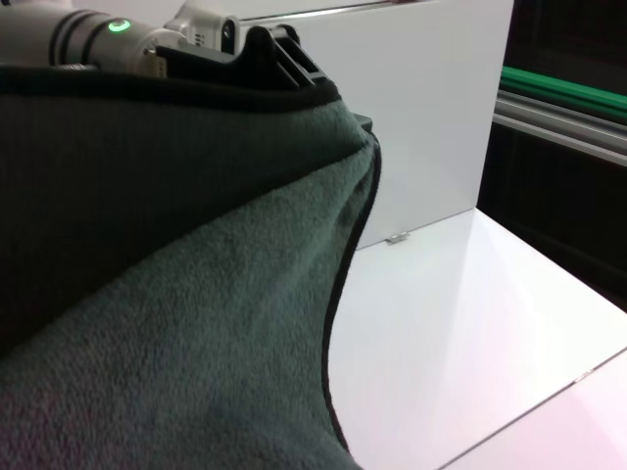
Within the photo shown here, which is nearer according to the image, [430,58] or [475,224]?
[430,58]

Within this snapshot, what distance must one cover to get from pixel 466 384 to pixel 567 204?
49.40 inches

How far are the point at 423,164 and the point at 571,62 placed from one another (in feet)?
3.643

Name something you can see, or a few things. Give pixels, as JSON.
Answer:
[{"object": "towel", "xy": [166, 312]}]

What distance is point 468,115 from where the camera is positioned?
0.944m

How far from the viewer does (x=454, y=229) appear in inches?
39.65

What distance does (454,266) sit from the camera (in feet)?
3.049

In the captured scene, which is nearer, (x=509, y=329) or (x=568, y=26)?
(x=509, y=329)

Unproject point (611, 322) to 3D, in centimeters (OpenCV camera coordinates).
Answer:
(40.5, 11.9, 83.2)

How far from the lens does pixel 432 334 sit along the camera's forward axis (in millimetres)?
822

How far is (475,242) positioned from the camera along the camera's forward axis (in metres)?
0.981

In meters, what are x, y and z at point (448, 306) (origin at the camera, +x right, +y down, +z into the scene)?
(0.185, 0.102, 0.860)

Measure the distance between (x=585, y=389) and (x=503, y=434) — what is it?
13.2cm

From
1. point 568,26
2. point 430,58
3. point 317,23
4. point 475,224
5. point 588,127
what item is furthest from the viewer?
point 568,26

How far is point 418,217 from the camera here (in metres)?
0.993

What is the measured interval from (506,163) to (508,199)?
129 millimetres

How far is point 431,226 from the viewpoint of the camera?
1010 millimetres

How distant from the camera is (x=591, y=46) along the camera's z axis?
5.647 ft
